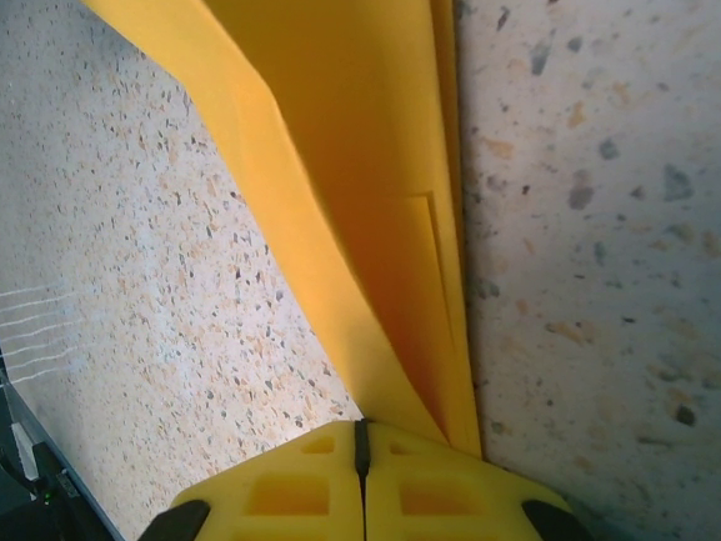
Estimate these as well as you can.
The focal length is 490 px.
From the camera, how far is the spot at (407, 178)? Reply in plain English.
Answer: The range from the camera to the spot at (407, 178) is 7.0 centimetres.
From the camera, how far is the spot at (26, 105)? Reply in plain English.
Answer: The range from the camera to the spot at (26, 105) is 23.1 centimetres.
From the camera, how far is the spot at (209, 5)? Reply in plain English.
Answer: The range from the camera to the spot at (209, 5) is 7.6 centimetres.
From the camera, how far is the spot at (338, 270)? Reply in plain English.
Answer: The range from the camera to the spot at (338, 270) is 8.1 centimetres.
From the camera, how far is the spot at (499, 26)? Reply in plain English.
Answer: The range from the camera to the spot at (499, 26) is 6.0 centimetres.
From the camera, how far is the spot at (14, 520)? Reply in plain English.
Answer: The range from the camera to the spot at (14, 520) is 34.6 centimetres.
